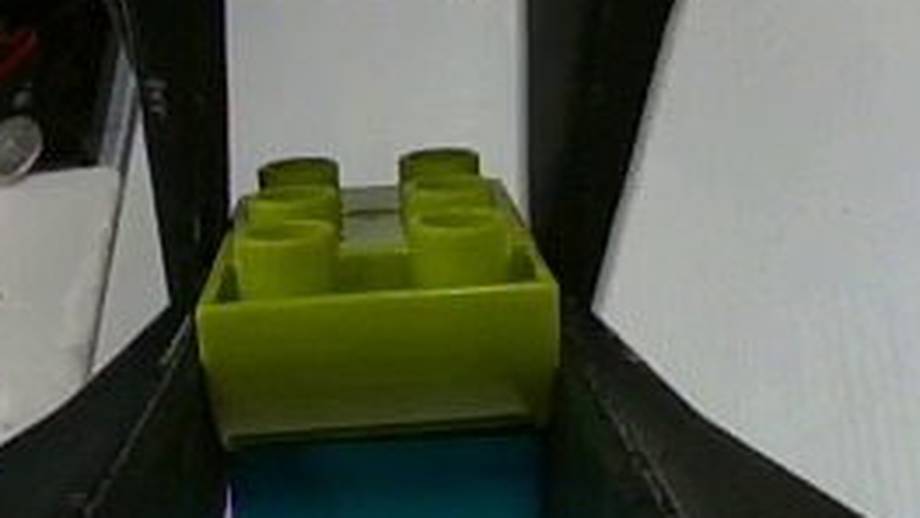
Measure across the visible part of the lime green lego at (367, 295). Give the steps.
True span ≈ 3.1 cm
Opposite edges: (199, 308), (551, 282)
Apparent span = √((551 - 199)² + (308 - 282)²) = 353 px
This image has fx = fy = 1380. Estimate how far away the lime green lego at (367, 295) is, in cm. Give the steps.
Depth = focal length × true span / apparent span = 1380 × 3.1 / 353 = 12.1 cm
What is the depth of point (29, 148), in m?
0.561
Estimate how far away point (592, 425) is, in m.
0.106
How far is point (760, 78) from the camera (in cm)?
47.1
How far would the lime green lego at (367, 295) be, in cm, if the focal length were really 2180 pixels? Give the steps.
Depth = focal length × true span / apparent span = 2180 × 3.1 / 353 = 19.1 cm
